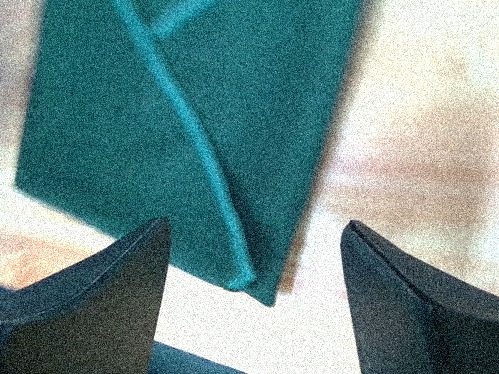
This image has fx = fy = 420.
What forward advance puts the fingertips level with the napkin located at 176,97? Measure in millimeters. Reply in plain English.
Moving straight along its axis, the tool tip reaches the level of the napkin located at 176,97 after 115 mm.
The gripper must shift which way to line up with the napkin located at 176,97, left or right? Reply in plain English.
Aligning the TCP with the napkin located at 176,97 requires a shift to the left.
